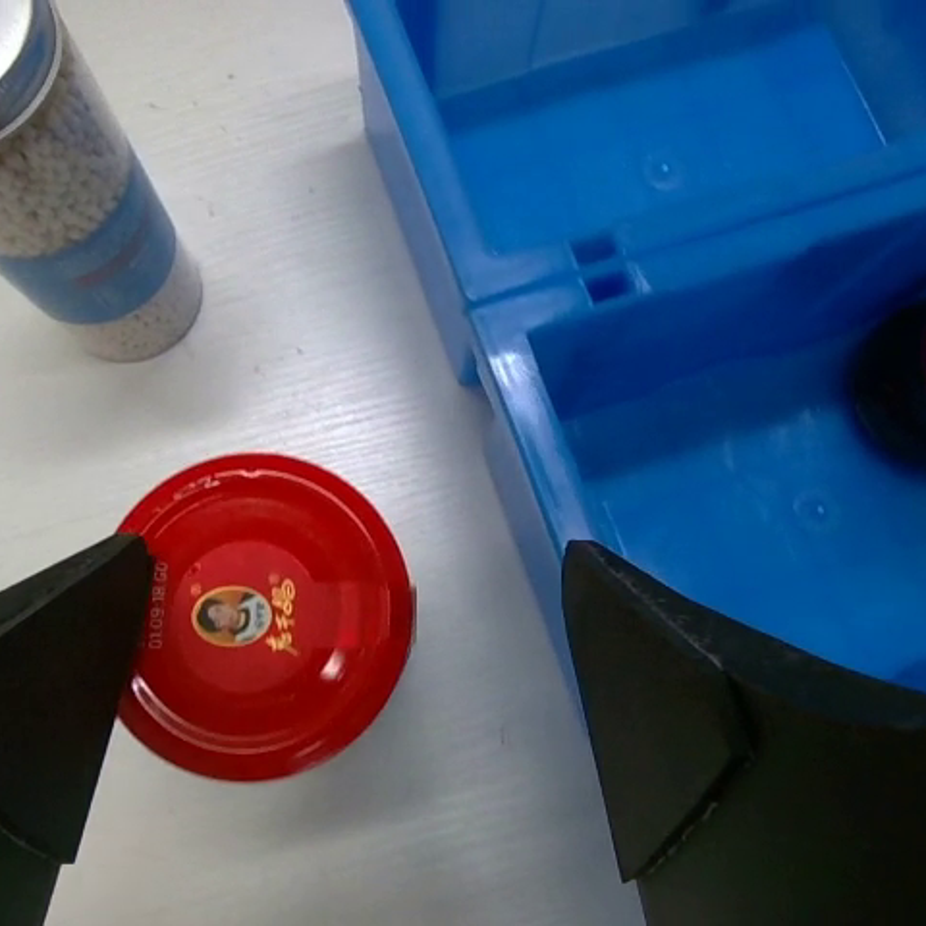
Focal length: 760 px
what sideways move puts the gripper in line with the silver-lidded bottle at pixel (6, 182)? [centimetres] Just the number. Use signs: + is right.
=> -8.8
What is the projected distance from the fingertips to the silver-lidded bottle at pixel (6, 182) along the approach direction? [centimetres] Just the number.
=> 9.2
